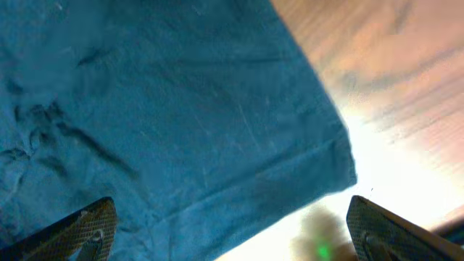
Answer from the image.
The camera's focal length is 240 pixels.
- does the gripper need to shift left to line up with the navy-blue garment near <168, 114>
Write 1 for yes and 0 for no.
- 1
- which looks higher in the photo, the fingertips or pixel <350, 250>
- the fingertips
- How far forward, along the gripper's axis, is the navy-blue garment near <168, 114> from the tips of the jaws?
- 0.148 m
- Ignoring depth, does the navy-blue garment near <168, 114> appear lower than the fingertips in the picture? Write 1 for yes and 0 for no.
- 0
